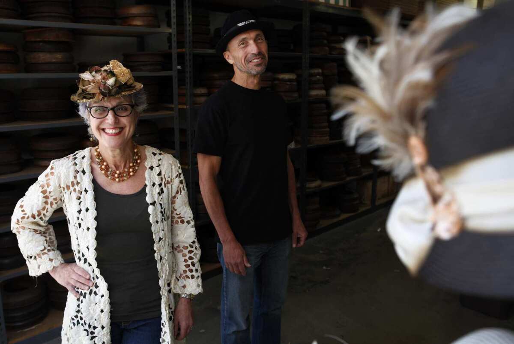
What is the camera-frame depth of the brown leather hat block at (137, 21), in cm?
327.0
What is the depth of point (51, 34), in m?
2.871
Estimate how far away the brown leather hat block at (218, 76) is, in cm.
381.2
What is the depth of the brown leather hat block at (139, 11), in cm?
325.6
